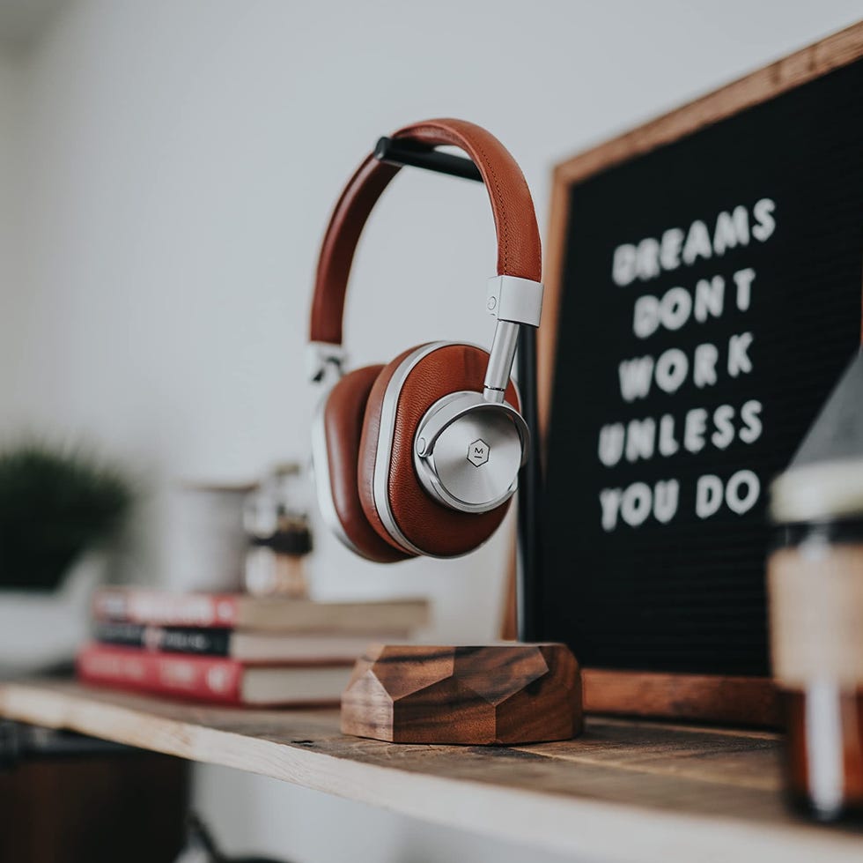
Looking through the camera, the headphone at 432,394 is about 66.5 centimeters away.
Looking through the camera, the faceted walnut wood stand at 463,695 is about 67.0 centimeters away.
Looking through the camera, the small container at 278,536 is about 101.0 centimeters away.
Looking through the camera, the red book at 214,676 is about 90.0 centimeters away.
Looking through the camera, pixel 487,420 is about 66.2 centimeters away.
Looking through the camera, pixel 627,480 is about 83.4 centimeters away.
